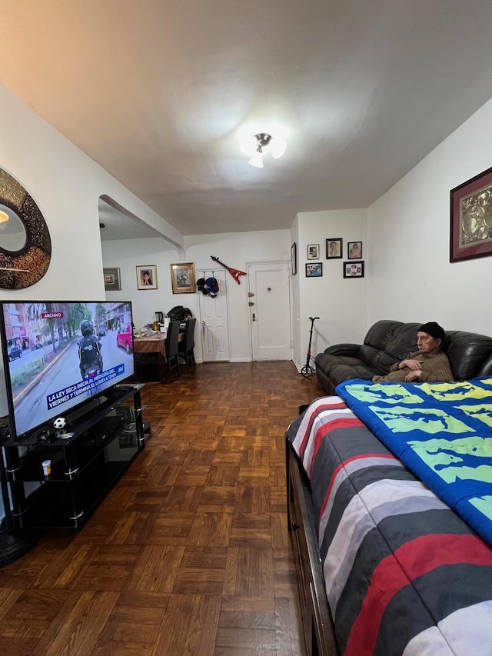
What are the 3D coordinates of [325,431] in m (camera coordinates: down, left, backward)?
(0.39, -0.30, -1.01)

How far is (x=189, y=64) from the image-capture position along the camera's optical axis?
1423mm

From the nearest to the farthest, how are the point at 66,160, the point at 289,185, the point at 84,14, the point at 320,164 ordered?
the point at 84,14 → the point at 66,160 → the point at 320,164 → the point at 289,185

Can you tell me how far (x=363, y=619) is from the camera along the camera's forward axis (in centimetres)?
52

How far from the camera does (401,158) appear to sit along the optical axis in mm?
2518

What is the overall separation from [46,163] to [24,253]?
2.22 feet

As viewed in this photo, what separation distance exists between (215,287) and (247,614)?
4.56 metres

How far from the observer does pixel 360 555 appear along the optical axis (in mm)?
588

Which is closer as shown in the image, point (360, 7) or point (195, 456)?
point (360, 7)

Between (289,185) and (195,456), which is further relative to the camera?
(289,185)

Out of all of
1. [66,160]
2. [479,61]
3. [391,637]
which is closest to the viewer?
[391,637]

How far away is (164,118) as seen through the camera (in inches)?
71.1

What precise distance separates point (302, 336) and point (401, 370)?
6.79 ft

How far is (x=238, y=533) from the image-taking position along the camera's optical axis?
144 centimetres

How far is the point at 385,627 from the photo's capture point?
1.52 feet

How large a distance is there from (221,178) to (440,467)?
2.89 meters

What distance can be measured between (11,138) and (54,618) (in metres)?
2.36

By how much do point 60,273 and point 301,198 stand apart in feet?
9.37

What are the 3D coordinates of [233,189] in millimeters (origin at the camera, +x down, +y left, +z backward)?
(-1575, 144, -3059)

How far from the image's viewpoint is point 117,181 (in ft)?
8.66

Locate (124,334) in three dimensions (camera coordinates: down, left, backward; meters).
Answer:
(0.05, 1.01, -2.24)

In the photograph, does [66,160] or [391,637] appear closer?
[391,637]

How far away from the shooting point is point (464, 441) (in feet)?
2.76
